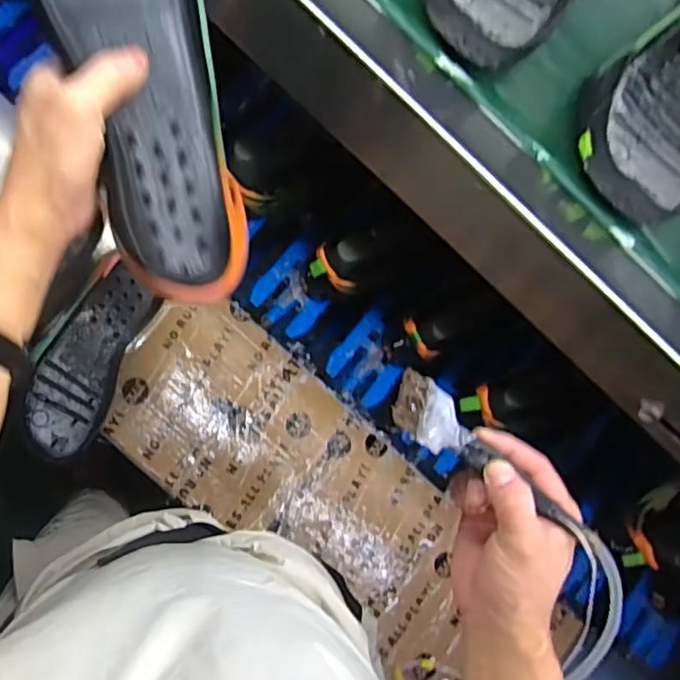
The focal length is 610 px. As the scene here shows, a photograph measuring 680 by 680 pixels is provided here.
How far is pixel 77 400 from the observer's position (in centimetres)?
66.5

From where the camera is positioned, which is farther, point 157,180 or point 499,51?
point 499,51

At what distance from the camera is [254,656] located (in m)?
0.266

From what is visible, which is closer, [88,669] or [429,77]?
[88,669]

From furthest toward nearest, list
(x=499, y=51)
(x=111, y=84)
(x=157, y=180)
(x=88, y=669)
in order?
1. (x=499, y=51)
2. (x=157, y=180)
3. (x=111, y=84)
4. (x=88, y=669)

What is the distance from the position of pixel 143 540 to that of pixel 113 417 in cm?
27.3

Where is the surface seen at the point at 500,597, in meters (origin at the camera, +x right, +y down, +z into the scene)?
(0.099, 0.175, 0.416)

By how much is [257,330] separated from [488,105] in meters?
0.394

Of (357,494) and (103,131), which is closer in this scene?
(103,131)

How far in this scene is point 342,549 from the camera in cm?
79.0

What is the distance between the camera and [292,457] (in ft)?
2.578

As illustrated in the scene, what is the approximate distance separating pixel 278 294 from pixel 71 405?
33.3cm

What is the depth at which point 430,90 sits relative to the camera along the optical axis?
50.3 cm

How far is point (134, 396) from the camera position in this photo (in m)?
0.719

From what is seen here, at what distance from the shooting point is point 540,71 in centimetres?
53.5

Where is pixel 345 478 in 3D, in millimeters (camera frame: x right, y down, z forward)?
(-4, 192, 815)

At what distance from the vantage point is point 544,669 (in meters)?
0.413

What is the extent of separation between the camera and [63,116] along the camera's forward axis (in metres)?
0.348

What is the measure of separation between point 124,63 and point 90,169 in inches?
2.50

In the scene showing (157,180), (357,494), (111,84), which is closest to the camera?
(111,84)

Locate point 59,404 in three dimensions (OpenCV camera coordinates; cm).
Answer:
(-33.4, 7.7, 65.1)

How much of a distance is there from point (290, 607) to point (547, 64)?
44.0cm

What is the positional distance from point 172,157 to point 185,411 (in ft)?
1.303
